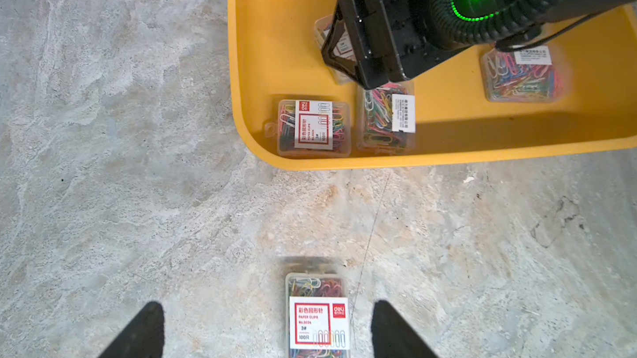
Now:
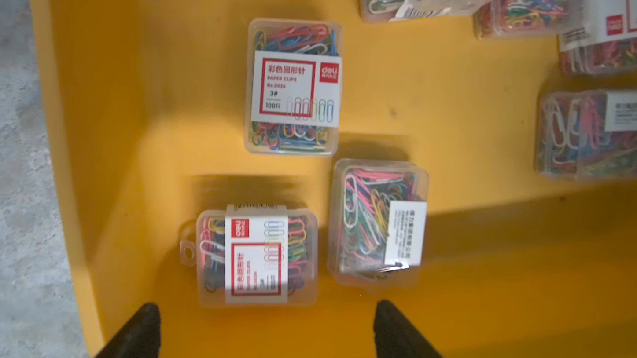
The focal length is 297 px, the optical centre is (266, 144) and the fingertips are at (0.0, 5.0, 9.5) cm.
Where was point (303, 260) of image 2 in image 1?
[342, 132]
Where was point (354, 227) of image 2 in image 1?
[371, 111]
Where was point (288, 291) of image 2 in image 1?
[333, 144]
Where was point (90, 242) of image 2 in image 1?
[242, 79]
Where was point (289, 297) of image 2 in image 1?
[333, 147]
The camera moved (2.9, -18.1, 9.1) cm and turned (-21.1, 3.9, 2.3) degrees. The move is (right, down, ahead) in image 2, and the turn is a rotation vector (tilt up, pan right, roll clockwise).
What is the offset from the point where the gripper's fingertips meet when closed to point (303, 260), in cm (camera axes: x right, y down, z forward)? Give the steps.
Same point in image 1: (342, 132)
Lens distortion: small
Without the rotation = (342, 132) rotated by (21.1, -3.9, -2.3) degrees = (323, 14)
Shift in y = 14 − 260 = -246 px
Pixels from centre = 14 − 144 = -130 px
Depth = (focal length × move down − pixels from centre × move ahead) / shift = (297 × (-18.1) − (-130) × 9.1) / (-246) = (-5375.7 − (-1183)) / (-246) = -4192.7 / (-246) = 17.0 cm
Right of the camera ≈ 2.2 cm
Down from the camera ≈ 6.2 cm
From the fingertips = (right, down, depth) − fingertips = (2.2, 6.2, 17.0) − (0.0, 5.0, 9.5) = (2.2, 1.2, 7.5) cm
Would closing now pinch that exact spot? no
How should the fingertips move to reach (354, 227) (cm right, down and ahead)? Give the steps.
Same point in image 1: (371, 111)
Lens distortion: small
Without the rotation = (371, 111) rotated by (21.1, -3.9, -2.3) degrees = (356, -12)
Shift in y = -12 − 227 = -239 px
Pixels from centre = -12 − 144 = -156 px
Depth = (focal length × move down − pixels from centre × move ahead) / shift = (297 × (-18.1) − (-156) × 9.1) / (-239) = (-5375.7 − (-1419.6)) / (-239) = -3956.1 / (-239) = 16.6 cm
Right of the camera ≈ 4.9 cm
Down from the camera ≈ 4.3 cm
From the fingertips = (right, down, depth) − fingertips = (4.9, 4.3, 16.6) − (0.0, 5.0, 9.5) = (4.9, -0.7, 7.1) cm
Would closing now pinch that exact spot? no
